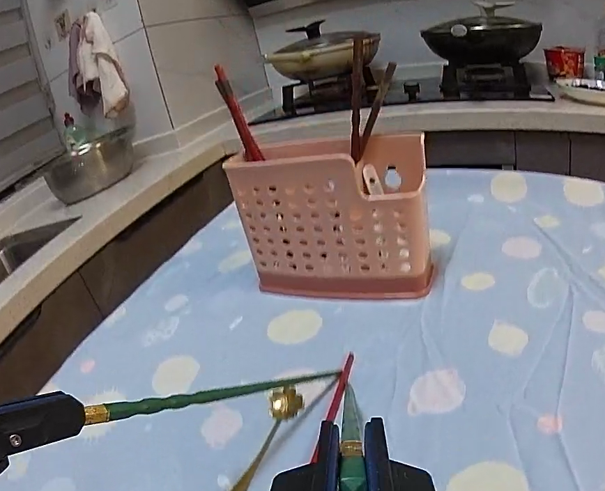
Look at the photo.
Seen from the camera, which is farther off, the spot at pixel (396, 421) or the spot at pixel (404, 41)?
the spot at pixel (404, 41)

What's the depth of the spot at pixel (106, 8) in this frame? [cm]
96.1 centimetres

quick q: the spot at pixel (565, 320) under 22 centimetres from the cam? Reply YES or NO.
NO

Looking at this photo, what's the depth of the spot at pixel (325, 5)? [cm]
132.4 centimetres

how far is it the spot at pixel (565, 320) to the spot at pixel (318, 169)
[cm]
24.9 centimetres

